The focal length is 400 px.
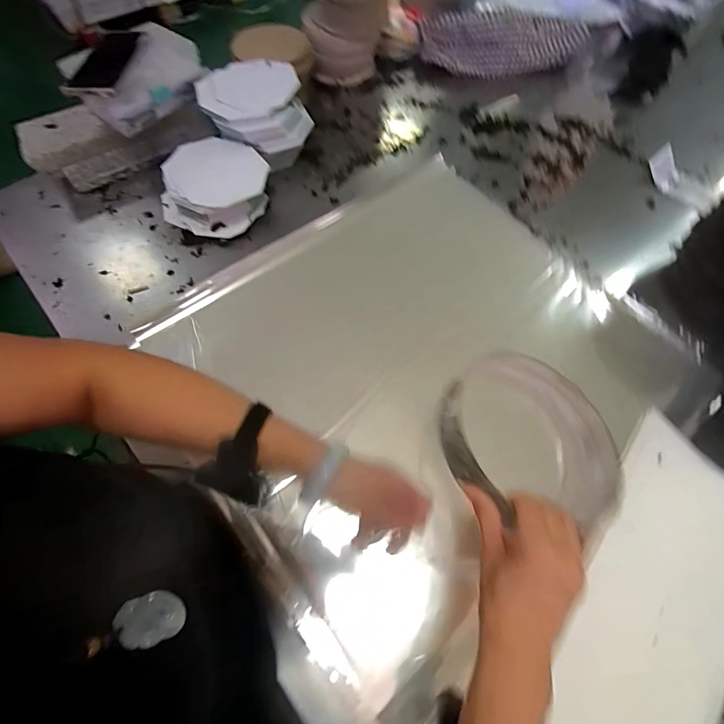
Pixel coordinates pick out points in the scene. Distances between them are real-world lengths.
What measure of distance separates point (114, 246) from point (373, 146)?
19.28 inches

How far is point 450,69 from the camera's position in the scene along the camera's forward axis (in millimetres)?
844

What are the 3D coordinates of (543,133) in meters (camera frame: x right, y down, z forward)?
(0.368, -0.462, 0.764)

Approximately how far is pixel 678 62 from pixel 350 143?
0.87 m

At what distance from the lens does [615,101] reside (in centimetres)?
83.4

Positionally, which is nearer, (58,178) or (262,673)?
(262,673)

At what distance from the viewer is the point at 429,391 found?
507 mm

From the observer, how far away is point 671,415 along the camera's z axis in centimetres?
51.1

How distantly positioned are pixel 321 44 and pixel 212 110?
1.090 feet

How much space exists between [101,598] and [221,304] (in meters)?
0.36

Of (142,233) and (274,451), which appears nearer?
(274,451)

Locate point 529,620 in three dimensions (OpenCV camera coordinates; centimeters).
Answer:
(11.6, 17.8, 27.9)

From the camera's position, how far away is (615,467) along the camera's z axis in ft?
1.34

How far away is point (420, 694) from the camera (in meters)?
0.39

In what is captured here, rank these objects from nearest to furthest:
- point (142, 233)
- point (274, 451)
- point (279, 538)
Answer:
point (274, 451)
point (279, 538)
point (142, 233)

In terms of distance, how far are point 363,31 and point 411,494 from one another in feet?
2.88

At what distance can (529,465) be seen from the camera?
0.52 m

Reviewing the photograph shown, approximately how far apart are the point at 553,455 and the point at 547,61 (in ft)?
2.85

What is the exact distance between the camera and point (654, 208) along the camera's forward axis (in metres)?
0.69

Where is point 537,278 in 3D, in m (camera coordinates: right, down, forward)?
(0.264, -0.126, 0.579)

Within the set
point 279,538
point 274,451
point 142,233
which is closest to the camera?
point 274,451

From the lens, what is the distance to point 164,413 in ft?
1.19

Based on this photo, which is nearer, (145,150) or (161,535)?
(161,535)
